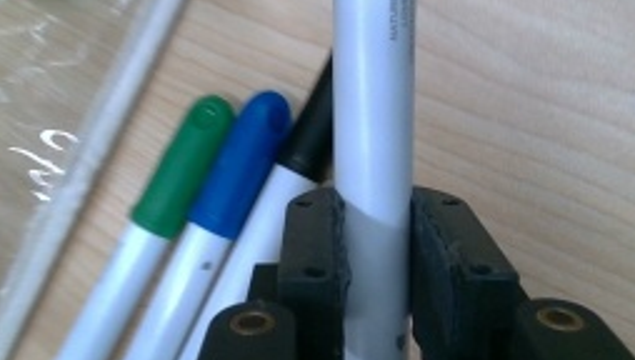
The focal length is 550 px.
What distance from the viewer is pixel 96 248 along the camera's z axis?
0.614 ft

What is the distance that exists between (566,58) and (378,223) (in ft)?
0.35

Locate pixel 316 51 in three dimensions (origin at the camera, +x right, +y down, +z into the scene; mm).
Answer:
(0, -43, 182)

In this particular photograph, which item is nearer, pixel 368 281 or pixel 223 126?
pixel 368 281

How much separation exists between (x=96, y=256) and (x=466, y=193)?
0.412 ft

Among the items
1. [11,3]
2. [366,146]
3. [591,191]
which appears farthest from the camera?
[11,3]

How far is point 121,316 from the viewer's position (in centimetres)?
17.2

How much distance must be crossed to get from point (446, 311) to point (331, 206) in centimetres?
3.3

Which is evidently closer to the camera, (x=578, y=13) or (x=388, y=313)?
(x=388, y=313)

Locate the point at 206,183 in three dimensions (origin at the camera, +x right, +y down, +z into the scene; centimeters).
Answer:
(-3.4, 0.1, 17.0)

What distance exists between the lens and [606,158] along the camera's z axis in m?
0.16

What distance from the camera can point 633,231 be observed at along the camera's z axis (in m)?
0.16

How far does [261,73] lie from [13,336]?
0.12 meters

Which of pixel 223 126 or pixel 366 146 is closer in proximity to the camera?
pixel 366 146

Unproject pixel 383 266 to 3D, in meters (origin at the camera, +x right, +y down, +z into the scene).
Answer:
(0.012, 0.016, 0.099)

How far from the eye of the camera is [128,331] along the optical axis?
0.589 ft

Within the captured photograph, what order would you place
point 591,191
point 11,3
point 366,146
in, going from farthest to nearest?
1. point 11,3
2. point 591,191
3. point 366,146

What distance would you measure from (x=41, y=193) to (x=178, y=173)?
59mm

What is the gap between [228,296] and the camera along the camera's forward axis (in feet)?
0.54

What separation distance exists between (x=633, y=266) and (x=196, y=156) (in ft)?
0.45

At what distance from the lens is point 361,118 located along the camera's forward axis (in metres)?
0.10

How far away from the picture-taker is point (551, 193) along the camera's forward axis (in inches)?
6.51

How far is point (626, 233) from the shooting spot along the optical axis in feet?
0.53
